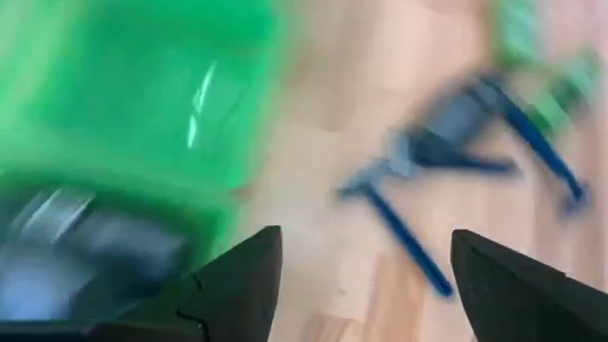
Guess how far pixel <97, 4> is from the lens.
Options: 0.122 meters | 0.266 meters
0.266 meters
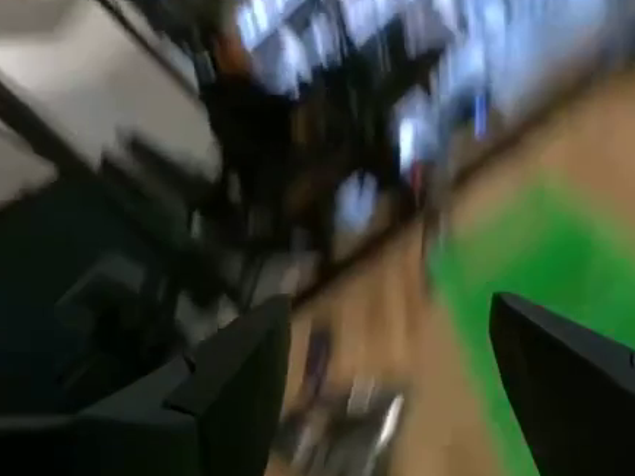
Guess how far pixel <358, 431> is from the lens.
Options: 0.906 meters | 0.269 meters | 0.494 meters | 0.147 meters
0.494 meters
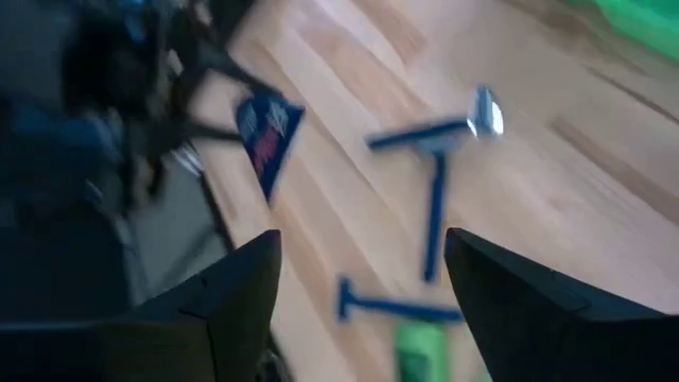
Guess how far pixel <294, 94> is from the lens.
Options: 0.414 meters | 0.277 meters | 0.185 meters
0.414 meters
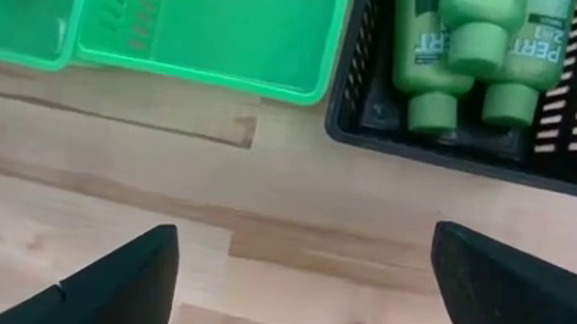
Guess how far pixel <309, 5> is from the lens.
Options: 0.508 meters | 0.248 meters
0.248 meters
